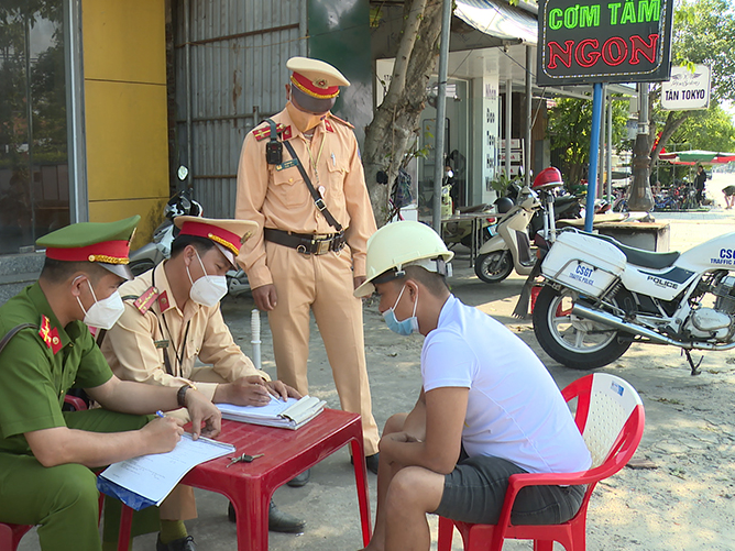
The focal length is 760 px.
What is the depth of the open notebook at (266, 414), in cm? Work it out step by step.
Edge pixels: (216, 407), (326, 403)
Physical size ≈ 38.8 cm
Size in pixels = √((326 - 216)² + (407 - 403)²) = 110 px
Depth = focal length × physical size / size in pixels = 760 × 38.8 / 110 = 268.1 cm
